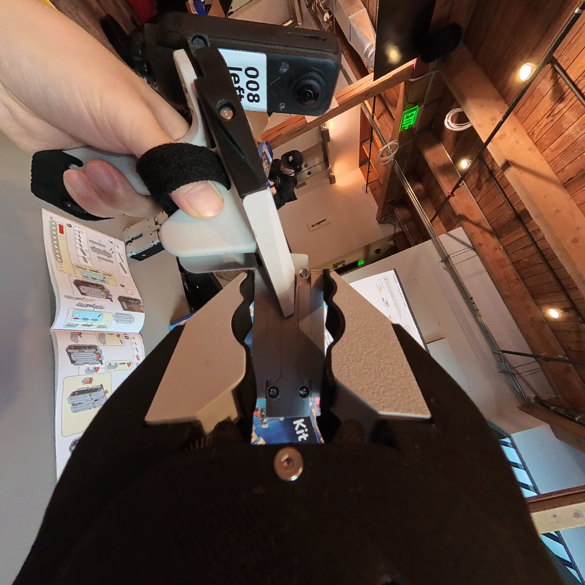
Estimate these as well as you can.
<question>What's the range from the camera to the open instruction booklet located at (92, 317)? No need to be exact.</question>
<answer>The camera is 0.3 m from the open instruction booklet located at (92, 317).</answer>
<question>What's the range from the camera to the small grey model located at (140, 237)? No need to be exact.</question>
<answer>The camera is 0.5 m from the small grey model located at (140, 237).</answer>
<question>What's the range from the camera to pixel (357, 20)? No need to be exact.</question>
<answer>The camera is 3.5 m from pixel (357, 20).</answer>
<question>What's the range from the camera to pixel (114, 50)? No need to be exact.</question>
<answer>The camera is 2.2 m from pixel (114, 50).</answer>
<question>What's the range from the camera to pixel (571, 46)? No need to be exact.</question>
<answer>The camera is 2.0 m from pixel (571, 46).</answer>
<question>What's the range from the camera to pixel (108, 270)? No need to be exact.</question>
<answer>The camera is 0.4 m from pixel (108, 270).</answer>
<question>Farther one, pixel (315, 87) or pixel (127, 43)?</question>
<answer>I think pixel (127, 43).</answer>
